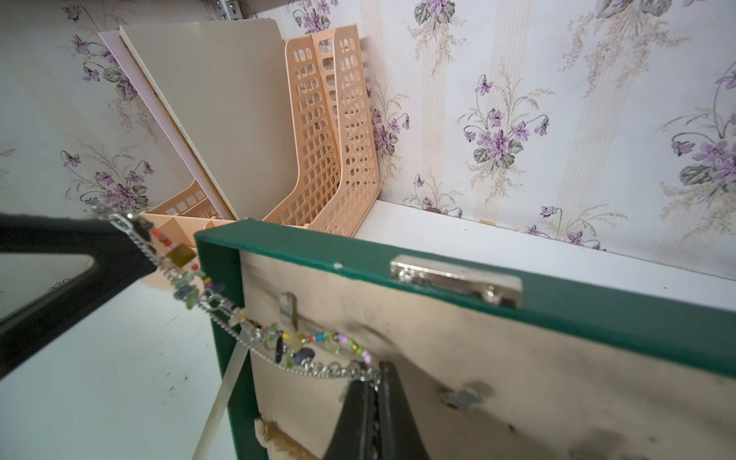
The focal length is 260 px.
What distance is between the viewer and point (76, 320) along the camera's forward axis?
0.076m

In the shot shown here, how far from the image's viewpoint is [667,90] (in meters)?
0.276

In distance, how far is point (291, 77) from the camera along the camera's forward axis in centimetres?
39.5

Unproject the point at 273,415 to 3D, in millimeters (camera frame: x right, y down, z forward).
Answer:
(-57, 102, 150)

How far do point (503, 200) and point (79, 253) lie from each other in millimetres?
469

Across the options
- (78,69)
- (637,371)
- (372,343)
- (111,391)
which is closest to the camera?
(637,371)

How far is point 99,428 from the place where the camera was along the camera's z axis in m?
0.263

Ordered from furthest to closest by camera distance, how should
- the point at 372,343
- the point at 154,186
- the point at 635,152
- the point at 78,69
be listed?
the point at 154,186, the point at 78,69, the point at 635,152, the point at 372,343

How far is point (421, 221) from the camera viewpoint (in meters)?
0.460

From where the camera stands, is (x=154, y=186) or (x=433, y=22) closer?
(x=433, y=22)

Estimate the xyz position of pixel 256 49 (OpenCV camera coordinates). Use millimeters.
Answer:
(-175, -256, 395)

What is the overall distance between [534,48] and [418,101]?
168 mm

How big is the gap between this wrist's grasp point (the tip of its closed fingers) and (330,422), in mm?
57

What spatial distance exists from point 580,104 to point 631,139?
6.9 centimetres

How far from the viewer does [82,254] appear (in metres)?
0.078

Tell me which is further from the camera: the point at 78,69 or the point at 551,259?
the point at 78,69

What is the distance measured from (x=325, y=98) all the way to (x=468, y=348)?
1.608 feet

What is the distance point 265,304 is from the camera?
0.133 metres

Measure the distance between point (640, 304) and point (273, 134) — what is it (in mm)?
450

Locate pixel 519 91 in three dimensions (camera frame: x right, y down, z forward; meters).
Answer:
(0.203, -0.174, 0.351)

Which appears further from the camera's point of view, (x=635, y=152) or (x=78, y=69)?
(x=78, y=69)

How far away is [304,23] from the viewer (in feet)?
1.614

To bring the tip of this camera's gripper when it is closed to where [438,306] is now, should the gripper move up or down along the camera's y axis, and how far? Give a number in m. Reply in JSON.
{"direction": "up", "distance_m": 0.026}

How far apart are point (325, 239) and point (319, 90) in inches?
17.05

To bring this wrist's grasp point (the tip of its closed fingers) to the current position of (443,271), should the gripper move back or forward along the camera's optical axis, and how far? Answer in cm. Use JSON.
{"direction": "back", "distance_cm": 2.7}

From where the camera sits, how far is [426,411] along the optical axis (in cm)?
10.0

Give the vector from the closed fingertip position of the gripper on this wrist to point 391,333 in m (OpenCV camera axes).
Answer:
(0.008, -0.013, 0.005)
